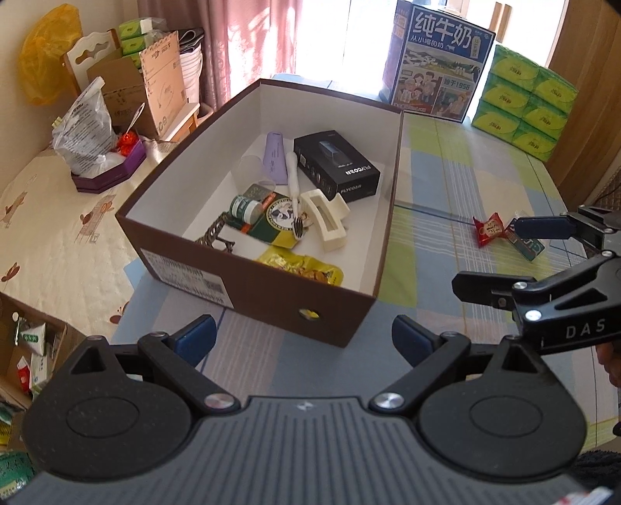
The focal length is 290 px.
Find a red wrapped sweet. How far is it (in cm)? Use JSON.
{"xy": [490, 229], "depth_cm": 39.2}
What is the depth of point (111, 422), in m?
0.045
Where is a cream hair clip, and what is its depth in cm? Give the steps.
Pixel: (326, 222)
Edge pixels: (313, 224), (348, 205)
Size in the image = sqrt((348 - 313)**2 + (224 - 205)**2) = 40 px
Real size ~ 5.0 cm
Distance from the camera = focal length * real size / size in the image = 290 * 5.0 / 40 = 36.2 cm
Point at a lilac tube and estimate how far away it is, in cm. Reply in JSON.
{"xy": [276, 157], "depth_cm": 44.7}
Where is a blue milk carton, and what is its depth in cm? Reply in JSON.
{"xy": [437, 64], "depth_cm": 51.4}
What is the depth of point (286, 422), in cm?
5.4
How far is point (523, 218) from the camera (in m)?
0.197
